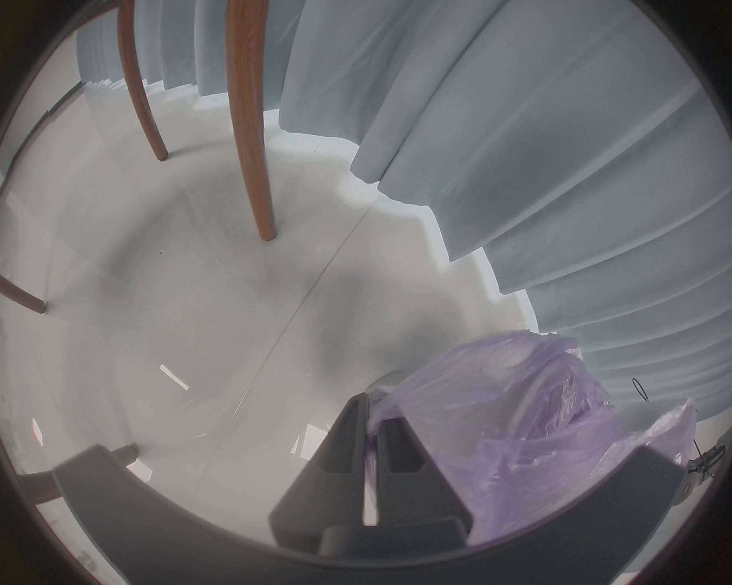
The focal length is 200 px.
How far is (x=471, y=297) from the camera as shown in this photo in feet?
1.35

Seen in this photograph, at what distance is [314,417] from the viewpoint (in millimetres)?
247

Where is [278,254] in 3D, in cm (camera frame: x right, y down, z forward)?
(-13.7, -6.0, 29.3)

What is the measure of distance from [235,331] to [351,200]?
31.0cm

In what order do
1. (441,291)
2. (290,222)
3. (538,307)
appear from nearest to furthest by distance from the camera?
(290,222) → (441,291) → (538,307)

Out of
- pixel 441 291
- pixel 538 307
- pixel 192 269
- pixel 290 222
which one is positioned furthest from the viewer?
pixel 538 307

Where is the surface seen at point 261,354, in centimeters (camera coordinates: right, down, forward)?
(-14.5, 8.6, 24.8)

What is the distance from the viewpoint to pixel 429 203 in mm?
398

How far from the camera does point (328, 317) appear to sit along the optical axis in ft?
0.97

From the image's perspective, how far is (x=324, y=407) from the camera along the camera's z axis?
25.6cm

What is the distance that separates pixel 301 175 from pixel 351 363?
35.8 centimetres

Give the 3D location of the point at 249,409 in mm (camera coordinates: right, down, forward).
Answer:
(-157, 158, 219)

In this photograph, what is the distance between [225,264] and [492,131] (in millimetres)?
465

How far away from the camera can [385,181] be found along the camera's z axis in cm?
33.9

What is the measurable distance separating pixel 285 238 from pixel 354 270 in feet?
0.41

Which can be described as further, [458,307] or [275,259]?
[458,307]

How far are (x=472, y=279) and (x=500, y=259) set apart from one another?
8.8 cm

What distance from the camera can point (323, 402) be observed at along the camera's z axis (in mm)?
258

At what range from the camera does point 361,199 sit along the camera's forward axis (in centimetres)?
37.9

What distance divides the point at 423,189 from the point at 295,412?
43.8 centimetres

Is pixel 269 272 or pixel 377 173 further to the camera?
pixel 377 173

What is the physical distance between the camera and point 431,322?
1.168 feet

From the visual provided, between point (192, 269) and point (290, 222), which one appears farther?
point (290, 222)
